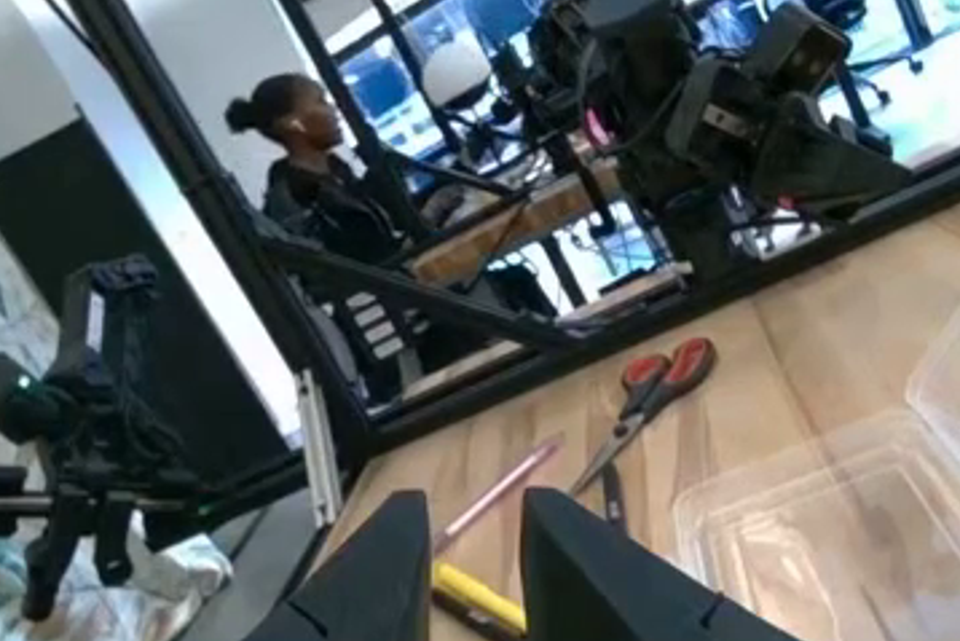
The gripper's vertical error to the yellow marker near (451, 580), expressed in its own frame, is 24.1 centimetres down.
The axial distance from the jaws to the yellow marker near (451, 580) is 36.0 centimetres.
